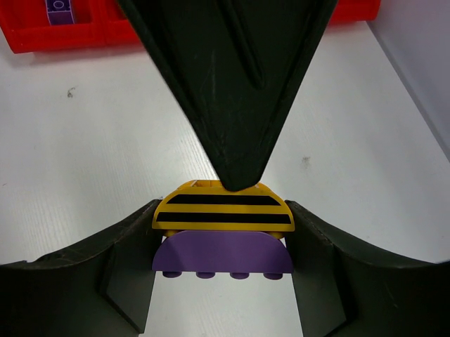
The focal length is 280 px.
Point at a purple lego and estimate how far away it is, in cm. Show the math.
Position in the image: (207, 253)
Endpoints: (156, 253), (289, 256)
Span in the image = √((289 − 156)² + (256 − 253)²) = 133 px
Real span ≈ 5.8 cm
Depth = focal length × real span ÷ span in the image = 280 × 5.8 ÷ 133 = 12.2 cm
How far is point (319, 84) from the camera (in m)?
0.474
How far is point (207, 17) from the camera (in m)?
0.072
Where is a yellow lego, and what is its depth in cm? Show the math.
Position in the image: (200, 203)
Endpoints: (160, 204), (290, 210)
Span in the image = √((290 − 160)² + (210 − 204)²) = 130 px
Real span ≈ 5.7 cm
Depth = focal length × real span ÷ span in the image = 280 × 5.7 ÷ 130 = 12.3 cm
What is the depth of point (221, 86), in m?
0.080
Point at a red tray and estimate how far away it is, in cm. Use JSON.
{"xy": [102, 24], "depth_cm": 38.1}
